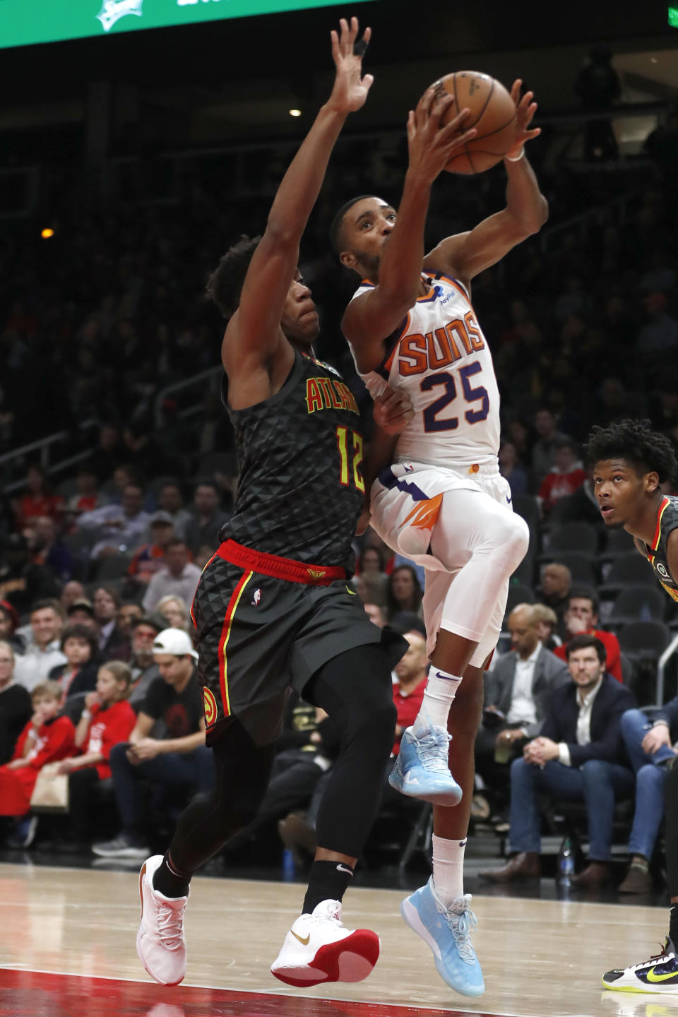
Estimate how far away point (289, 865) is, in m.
15.446
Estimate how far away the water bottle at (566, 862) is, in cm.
1455.0
